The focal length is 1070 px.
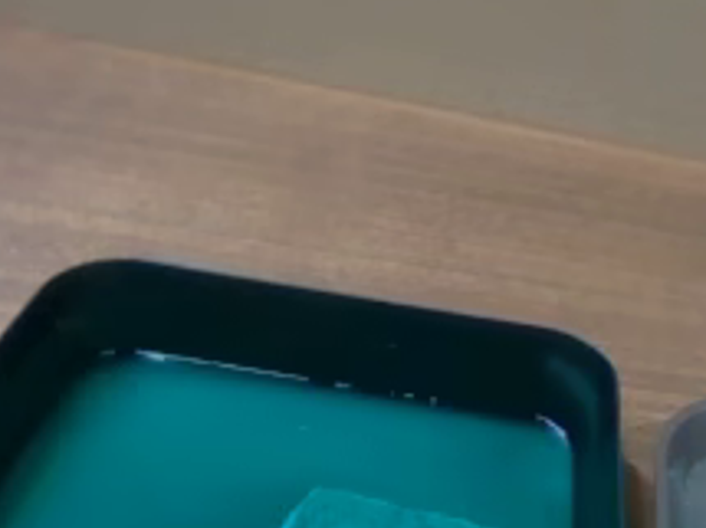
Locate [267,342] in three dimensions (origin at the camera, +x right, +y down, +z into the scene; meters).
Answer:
(-0.027, 0.027, 0.378)

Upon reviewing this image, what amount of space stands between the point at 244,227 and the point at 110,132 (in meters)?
0.104

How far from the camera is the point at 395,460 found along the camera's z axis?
35.2cm

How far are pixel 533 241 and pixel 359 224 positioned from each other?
80 millimetres

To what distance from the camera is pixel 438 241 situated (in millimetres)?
484

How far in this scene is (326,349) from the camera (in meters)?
0.374

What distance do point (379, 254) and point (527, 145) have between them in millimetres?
148

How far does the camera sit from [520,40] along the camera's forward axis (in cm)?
57.6

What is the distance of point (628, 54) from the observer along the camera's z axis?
22.28 inches

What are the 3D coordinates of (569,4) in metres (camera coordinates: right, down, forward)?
(0.116, -0.139, 0.560)

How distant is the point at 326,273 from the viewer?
45.5cm

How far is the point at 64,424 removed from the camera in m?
0.359

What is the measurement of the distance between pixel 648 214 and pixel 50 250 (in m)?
0.274

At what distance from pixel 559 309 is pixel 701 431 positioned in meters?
0.096

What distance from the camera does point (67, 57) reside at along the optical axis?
2.011 feet

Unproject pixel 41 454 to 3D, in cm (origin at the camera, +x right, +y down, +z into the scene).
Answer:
(-9.0, 5.7, 34.7)

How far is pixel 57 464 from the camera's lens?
1.128 ft
